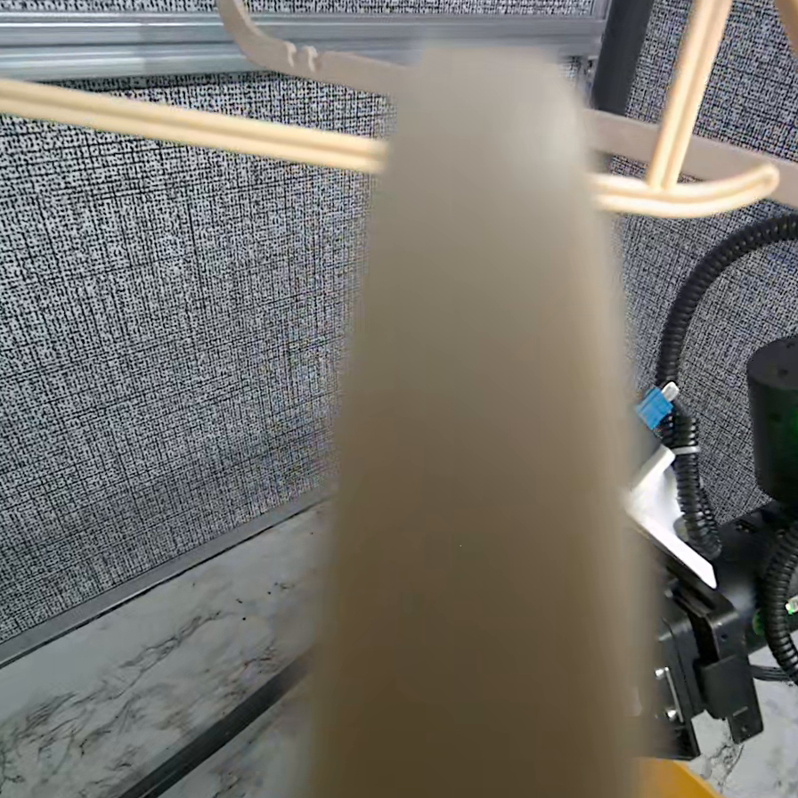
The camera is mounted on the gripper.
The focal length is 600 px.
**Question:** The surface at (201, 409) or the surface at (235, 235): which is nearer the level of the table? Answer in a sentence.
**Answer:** The surface at (201, 409) is lower.

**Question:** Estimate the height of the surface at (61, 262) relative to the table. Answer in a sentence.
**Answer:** It's 309 mm up.

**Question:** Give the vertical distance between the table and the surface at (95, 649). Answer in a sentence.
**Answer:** It's 0 mm up.

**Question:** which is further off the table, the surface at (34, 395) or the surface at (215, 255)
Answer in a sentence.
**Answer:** It's the surface at (215, 255).

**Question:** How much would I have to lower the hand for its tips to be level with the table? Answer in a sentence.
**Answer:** The tips are 445 mm up.

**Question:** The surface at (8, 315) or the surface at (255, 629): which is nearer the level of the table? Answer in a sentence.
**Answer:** The surface at (255, 629) is lower.

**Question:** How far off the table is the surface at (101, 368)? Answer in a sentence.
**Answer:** Its height is 216 mm.

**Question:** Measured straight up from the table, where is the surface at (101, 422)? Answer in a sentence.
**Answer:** It's 167 mm up.

